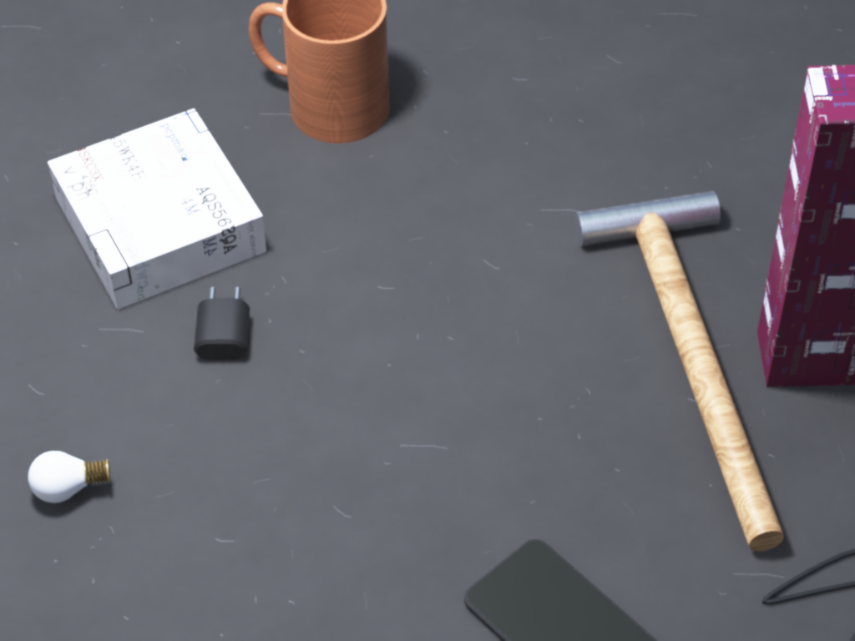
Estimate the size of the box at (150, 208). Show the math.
True span ≈ 13.1 cm
Edges: (77, 237), (236, 175)
Apparent span = √((236 − 77)² + (237 − 175)²) = 171 px
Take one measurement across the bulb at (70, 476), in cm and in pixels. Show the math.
True span ≈ 5.6 cm
Edges: (28, 476), (110, 476)
Apparent span = 110 − 28 = 82 px
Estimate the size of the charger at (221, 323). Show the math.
True span ≈ 4.7 cm
Edges: (219, 359), (224, 298)
Apparent span = √((224 − 219)² + (359 − 298)²) = 61 px
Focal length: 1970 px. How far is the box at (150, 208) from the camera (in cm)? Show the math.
Depth = focal length × true span ÷ apparent span = 1970 × 13.1 ÷ 171 = 150.9 cm
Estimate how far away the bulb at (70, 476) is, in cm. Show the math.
Depth = focal length × true span ÷ apparent span = 1970 × 5.6 ÷ 82 = 134.5 cm
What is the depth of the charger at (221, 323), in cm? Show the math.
Depth = focal length × true span ÷ apparent span = 1970 × 4.7 ÷ 61 = 151.8 cm
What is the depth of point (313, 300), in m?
1.505
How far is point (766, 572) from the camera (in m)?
1.348
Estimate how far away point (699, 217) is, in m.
1.529
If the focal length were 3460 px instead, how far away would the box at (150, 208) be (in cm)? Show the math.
Depth = focal length × true span ÷ apparent span = 3460 × 13.1 ÷ 171 = 265.1 cm
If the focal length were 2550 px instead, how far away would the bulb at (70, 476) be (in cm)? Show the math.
Depth = focal length × true span ÷ apparent span = 2550 × 5.6 ÷ 82 = 174.1 cm
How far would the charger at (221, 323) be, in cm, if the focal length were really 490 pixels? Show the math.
Depth = focal length × true span ÷ apparent span = 490 × 4.7 ÷ 61 = 37.8 cm
